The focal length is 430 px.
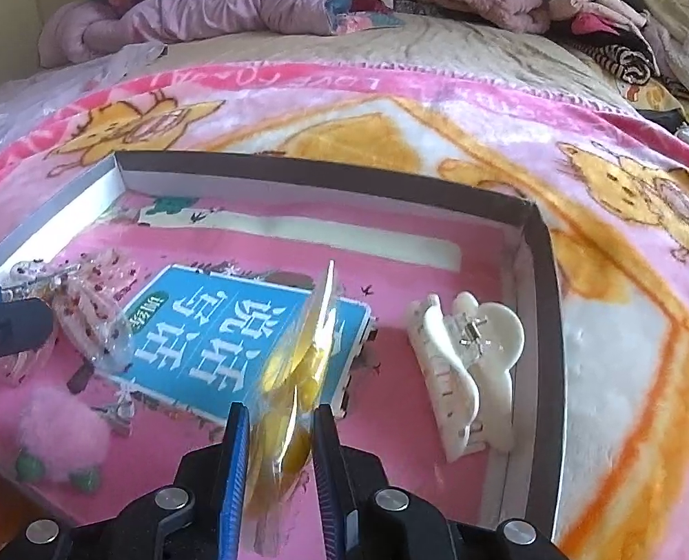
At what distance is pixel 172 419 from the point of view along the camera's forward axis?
15.9cm

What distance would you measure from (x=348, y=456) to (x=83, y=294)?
0.16 meters

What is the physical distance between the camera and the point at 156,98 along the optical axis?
19.71 inches

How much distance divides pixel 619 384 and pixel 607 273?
9.1 centimetres

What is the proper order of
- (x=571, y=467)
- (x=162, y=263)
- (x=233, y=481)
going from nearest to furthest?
(x=233, y=481)
(x=571, y=467)
(x=162, y=263)

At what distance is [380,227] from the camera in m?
0.26

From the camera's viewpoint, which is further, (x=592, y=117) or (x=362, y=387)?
(x=592, y=117)

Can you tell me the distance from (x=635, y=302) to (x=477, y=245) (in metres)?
0.11

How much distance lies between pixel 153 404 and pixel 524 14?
5.316 feet

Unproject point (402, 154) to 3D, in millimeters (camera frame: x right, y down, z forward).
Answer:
(52, -109, 357)

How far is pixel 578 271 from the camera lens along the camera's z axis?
0.24 metres

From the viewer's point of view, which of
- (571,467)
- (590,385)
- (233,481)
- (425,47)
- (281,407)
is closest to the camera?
(233,481)

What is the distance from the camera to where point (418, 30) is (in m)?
1.05

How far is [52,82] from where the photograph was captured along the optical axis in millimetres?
834

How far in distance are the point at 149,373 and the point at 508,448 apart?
0.16m

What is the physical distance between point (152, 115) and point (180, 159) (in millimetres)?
255

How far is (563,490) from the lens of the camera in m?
0.14

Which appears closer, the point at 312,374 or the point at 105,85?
the point at 312,374

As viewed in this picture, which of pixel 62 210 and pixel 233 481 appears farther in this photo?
pixel 62 210

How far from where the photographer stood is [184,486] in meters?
0.07

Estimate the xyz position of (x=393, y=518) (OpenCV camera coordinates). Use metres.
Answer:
(0.010, 0.042, 0.068)

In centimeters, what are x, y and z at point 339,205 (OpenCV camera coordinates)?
(-0.3, -4.7, 26.4)

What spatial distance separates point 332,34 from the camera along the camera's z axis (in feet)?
3.17
